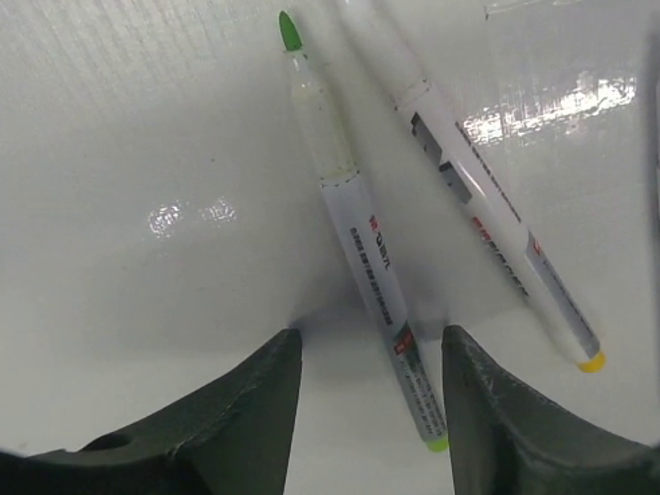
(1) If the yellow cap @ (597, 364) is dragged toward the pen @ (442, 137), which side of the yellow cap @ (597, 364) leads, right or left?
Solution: left
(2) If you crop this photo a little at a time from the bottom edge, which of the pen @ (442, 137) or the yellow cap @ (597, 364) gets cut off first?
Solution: the yellow cap
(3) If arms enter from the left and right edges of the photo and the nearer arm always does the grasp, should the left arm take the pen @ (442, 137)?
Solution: no
